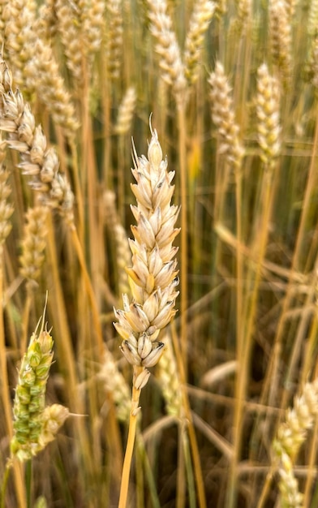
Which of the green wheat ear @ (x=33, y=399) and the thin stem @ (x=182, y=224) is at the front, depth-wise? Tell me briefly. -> The green wheat ear.
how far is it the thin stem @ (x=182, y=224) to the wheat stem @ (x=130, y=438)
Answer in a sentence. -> It's about 8.5 inches.
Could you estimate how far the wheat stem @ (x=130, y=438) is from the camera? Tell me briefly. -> About 11.8 inches from the camera.
